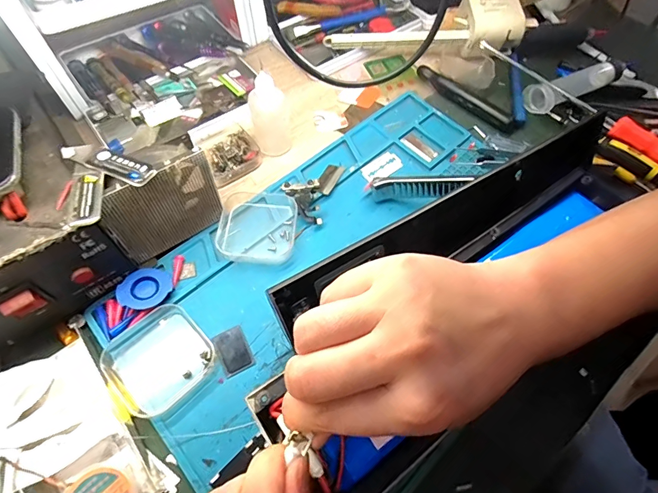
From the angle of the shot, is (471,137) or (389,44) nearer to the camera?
(471,137)

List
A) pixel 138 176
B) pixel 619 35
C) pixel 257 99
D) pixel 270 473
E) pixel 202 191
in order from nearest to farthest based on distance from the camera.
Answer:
pixel 270 473 → pixel 138 176 → pixel 202 191 → pixel 257 99 → pixel 619 35

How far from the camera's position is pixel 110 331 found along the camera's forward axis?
28.7 cm

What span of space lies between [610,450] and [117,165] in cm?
63.2

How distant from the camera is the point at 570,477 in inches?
18.03

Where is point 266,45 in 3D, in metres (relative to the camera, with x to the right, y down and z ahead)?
(-0.076, -0.249, 0.468)

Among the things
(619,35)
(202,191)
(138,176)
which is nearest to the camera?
(138,176)

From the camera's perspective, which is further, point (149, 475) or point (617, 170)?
point (617, 170)

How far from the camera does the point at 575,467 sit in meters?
0.468

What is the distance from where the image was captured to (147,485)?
249mm

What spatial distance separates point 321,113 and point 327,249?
17.3 cm

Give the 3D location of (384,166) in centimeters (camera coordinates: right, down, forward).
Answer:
(5.5, -7.9, 37.6)

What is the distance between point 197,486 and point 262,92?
11.77 inches

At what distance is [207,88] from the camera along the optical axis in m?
0.426

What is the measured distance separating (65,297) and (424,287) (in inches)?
10.14

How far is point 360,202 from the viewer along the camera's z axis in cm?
35.4

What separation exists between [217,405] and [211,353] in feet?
0.118

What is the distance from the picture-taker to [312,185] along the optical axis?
0.355 metres

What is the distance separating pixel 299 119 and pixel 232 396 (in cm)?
28.1

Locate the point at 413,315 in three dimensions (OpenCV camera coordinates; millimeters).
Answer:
(34, 28, 155)

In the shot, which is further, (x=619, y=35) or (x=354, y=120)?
(x=619, y=35)

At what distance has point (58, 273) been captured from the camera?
0.896 ft

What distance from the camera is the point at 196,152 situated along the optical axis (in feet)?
0.890
